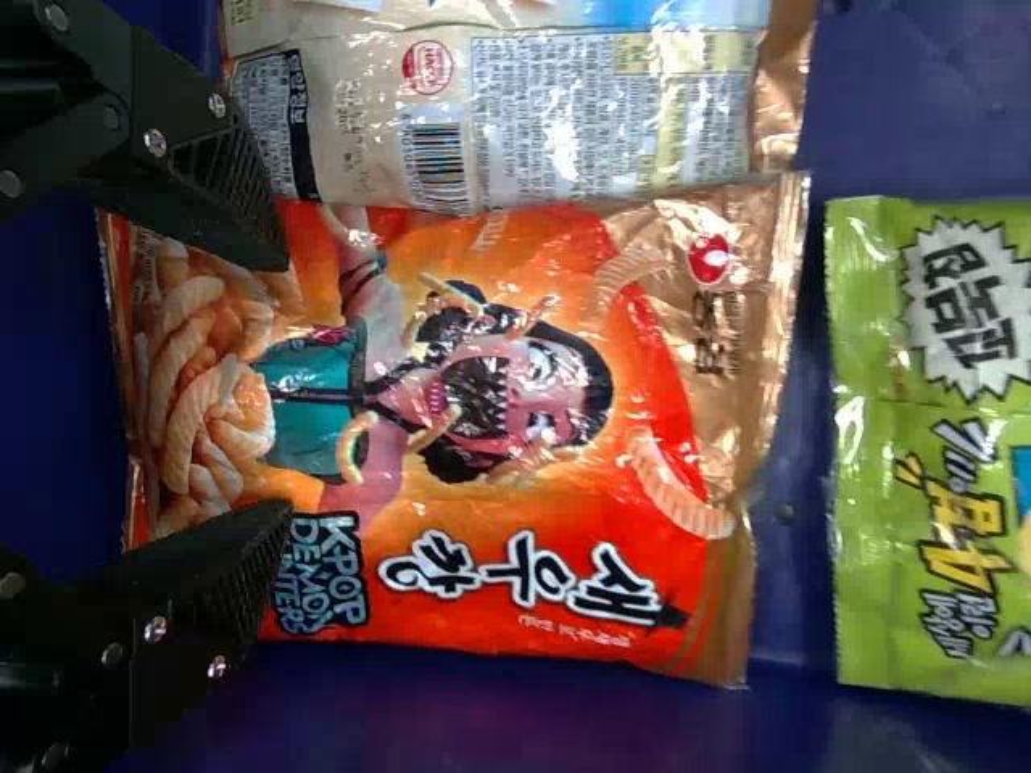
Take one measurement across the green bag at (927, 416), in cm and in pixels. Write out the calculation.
Actual size ≈ 16.3 cm
Edge pixels: (927, 203), (927, 694)
Size in pixels = 694 − 203 = 491 px
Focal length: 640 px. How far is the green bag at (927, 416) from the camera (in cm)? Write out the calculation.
Depth = focal length × actual size ÷ size in pixels = 640 × 16.3 ÷ 491 = 21.2 cm
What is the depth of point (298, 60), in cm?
19.3
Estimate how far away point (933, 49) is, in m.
0.215
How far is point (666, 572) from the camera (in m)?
0.200
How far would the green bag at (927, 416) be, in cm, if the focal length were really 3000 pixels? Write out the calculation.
Depth = focal length × actual size ÷ size in pixels = 3000 × 16.3 ÷ 491 = 99.6 cm
